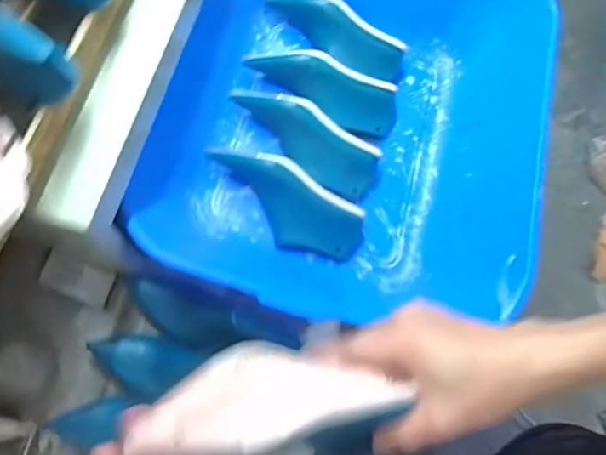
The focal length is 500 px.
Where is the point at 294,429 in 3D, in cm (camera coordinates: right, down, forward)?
(-0.9, 13.6, 35.8)

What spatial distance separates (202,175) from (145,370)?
28.4 cm

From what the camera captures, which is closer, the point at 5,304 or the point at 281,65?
the point at 5,304

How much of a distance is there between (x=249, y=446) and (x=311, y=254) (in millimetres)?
416

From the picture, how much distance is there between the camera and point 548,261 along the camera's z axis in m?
1.34

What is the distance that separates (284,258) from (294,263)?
0.02m

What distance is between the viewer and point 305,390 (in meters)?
0.37

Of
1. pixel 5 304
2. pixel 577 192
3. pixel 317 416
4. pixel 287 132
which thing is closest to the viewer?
pixel 317 416

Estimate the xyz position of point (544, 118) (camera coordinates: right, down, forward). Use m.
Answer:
(0.307, -0.145, 0.676)

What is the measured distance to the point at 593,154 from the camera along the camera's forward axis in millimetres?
1507

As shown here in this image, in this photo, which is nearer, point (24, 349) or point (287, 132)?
point (24, 349)

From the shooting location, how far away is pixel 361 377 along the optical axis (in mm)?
381

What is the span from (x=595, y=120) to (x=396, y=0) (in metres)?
1.06

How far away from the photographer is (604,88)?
5.119ft

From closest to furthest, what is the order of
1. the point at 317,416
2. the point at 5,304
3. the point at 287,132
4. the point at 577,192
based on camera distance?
the point at 317,416 < the point at 5,304 < the point at 287,132 < the point at 577,192

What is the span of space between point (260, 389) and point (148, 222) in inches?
14.53

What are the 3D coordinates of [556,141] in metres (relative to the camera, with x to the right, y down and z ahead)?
(0.702, -0.251, 1.484)

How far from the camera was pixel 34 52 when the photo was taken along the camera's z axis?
362 millimetres

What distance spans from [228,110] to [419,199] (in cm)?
32.6

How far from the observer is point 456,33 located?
0.85m

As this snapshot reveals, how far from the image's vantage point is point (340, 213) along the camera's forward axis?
28.26 inches

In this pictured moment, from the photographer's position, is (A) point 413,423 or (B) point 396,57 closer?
(A) point 413,423

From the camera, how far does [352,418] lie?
0.37 m
